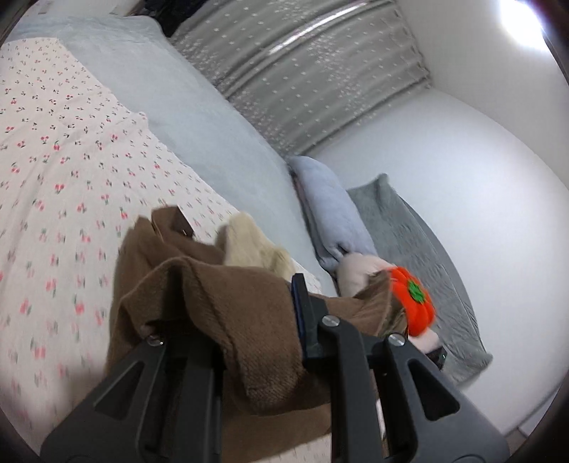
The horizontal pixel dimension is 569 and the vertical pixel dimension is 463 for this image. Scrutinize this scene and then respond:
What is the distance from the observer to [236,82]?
1.738 m

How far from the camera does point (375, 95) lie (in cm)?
201.6

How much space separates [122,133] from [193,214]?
0.215m

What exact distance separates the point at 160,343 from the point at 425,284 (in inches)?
54.54

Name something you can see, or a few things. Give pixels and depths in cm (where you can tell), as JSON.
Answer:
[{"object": "blue pillow", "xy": [330, 214], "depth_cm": 96.1}, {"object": "pale blue bedspread", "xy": [184, 117], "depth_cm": 55.7}, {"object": "cherry-print sheet", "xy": [64, 185]}, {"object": "large brown garment", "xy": [227, 303], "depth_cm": 7.3}]

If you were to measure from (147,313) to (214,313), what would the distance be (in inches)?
1.49

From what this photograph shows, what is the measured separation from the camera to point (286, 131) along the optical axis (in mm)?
2217

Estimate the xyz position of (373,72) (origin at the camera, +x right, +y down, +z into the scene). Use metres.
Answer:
(1.107, -1.737, 1.813)

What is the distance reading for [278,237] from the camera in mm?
674

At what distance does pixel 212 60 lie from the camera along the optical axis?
60.66 inches

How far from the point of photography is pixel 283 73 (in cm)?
176.4

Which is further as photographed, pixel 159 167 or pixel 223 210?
pixel 223 210

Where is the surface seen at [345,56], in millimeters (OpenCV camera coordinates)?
(729, -1784, 1680)

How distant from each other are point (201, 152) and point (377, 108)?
246.0 centimetres

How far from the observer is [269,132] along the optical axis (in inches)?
86.00

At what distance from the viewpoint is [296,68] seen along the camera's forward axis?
1.747 m

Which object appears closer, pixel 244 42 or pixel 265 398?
pixel 265 398

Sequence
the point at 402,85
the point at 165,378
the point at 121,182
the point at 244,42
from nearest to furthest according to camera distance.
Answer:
the point at 165,378 < the point at 121,182 < the point at 244,42 < the point at 402,85
